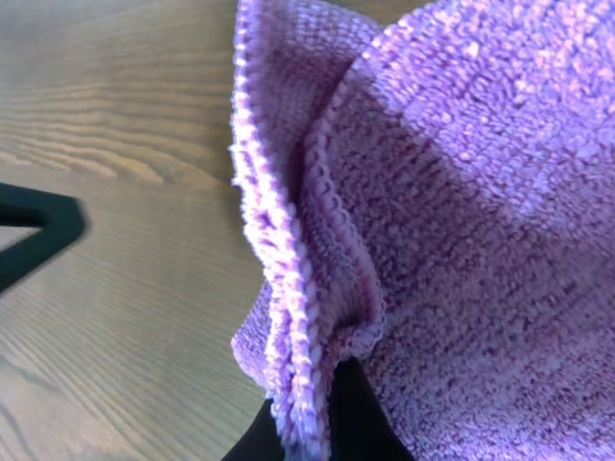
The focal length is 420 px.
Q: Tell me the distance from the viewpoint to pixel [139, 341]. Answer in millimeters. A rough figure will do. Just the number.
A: 289
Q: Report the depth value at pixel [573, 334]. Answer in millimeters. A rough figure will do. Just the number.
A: 111
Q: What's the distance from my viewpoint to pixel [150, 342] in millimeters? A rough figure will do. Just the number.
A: 282
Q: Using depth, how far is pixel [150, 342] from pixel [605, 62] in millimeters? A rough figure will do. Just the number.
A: 281
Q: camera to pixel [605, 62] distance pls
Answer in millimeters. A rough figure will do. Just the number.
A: 107
